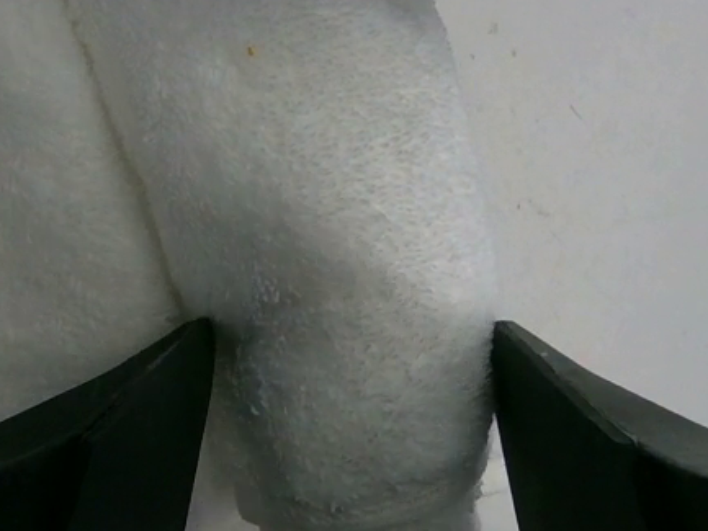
What distance separates the point at column 393, row 316 from the camera, in millimeters? Just the number.
129

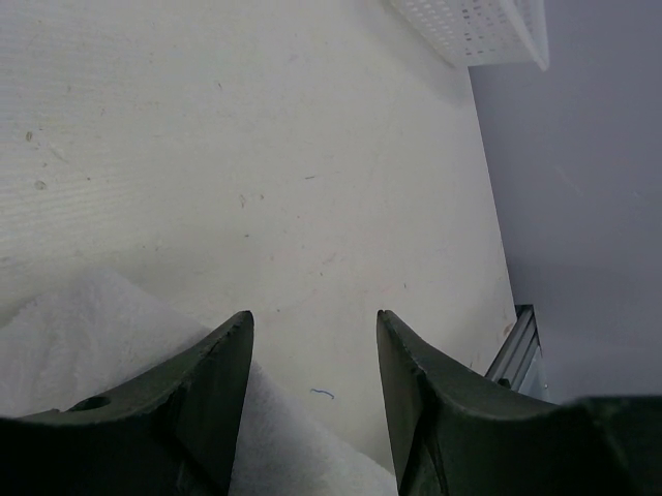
What distance separates the point at column 567, row 97 from the camera, in millimeters? Just the number.
557

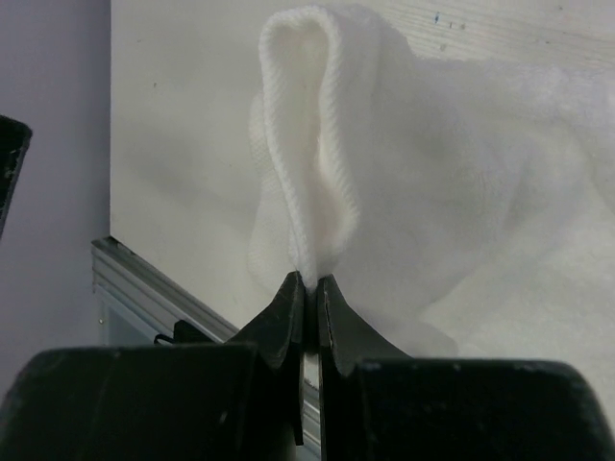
What distance separates the point at column 124, row 130 from the camera, in millimeters? Just the number.
455

